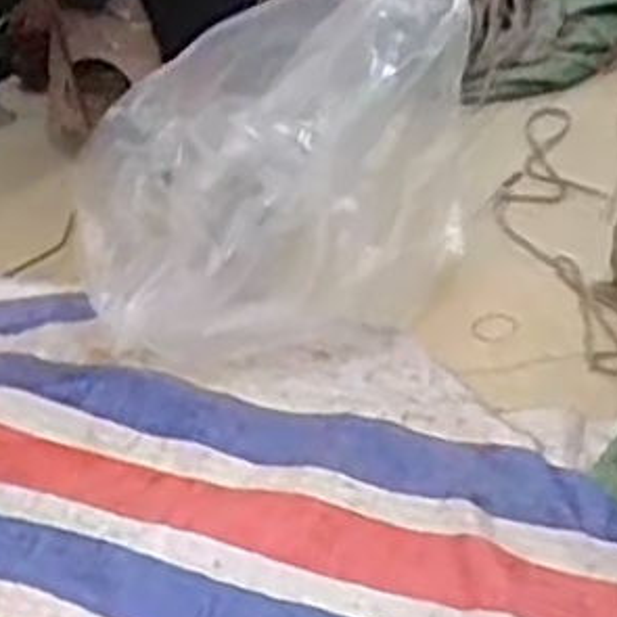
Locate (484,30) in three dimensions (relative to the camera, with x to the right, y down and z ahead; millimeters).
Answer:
(239, -380, 1792)

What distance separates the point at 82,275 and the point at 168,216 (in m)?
0.146

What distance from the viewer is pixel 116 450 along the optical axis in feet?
4.247

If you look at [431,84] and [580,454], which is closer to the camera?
[580,454]

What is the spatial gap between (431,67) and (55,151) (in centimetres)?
59.7

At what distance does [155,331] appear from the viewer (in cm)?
136.3

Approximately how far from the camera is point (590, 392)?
1346 millimetres

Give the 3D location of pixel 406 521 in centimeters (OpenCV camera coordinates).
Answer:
(9.1, 19.8, 119.6)

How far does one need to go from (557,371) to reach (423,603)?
0.352 metres

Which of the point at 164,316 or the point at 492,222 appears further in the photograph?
the point at 492,222

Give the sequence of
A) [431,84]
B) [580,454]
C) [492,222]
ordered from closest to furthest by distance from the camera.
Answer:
[580,454], [431,84], [492,222]

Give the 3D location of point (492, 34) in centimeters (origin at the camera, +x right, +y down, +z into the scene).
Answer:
(25.2, -37.6, 180.1)

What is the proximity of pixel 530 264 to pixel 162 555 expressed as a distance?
58.7 centimetres

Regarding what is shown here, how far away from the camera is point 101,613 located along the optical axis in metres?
1.112

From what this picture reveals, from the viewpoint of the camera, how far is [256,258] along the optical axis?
4.292 ft

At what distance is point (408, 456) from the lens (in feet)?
4.146

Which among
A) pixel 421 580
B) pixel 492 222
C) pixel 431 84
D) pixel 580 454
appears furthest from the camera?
pixel 492 222

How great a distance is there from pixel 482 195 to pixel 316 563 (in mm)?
592

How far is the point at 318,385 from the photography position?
1.364 m

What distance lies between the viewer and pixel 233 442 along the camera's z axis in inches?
50.67

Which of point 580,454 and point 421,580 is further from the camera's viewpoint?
point 580,454

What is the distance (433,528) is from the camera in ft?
3.898

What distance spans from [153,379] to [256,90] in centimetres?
32.6
